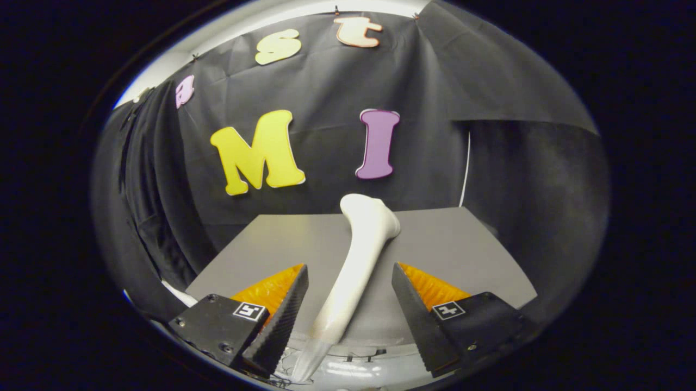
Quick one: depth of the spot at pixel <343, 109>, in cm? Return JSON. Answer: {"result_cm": 50.8}
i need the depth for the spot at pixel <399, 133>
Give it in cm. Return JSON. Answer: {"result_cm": 54.8}
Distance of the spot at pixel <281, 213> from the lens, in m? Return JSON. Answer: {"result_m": 0.655}
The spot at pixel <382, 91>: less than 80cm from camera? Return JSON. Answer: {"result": true}
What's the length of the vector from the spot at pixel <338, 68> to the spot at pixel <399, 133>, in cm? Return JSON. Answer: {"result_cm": 35.5}
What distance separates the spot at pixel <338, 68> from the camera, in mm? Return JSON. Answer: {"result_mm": 436}
